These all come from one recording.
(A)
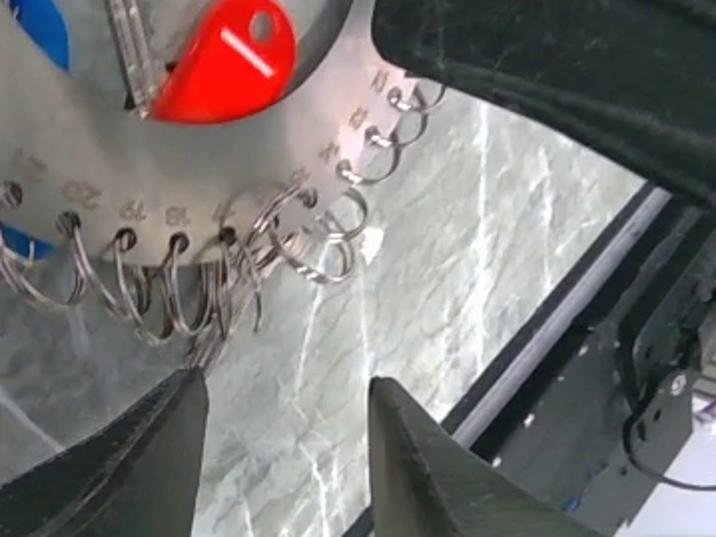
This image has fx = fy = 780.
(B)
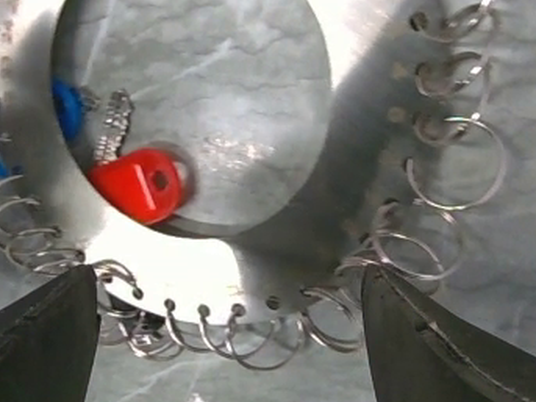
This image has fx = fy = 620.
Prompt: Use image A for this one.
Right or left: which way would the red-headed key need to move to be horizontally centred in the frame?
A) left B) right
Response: B

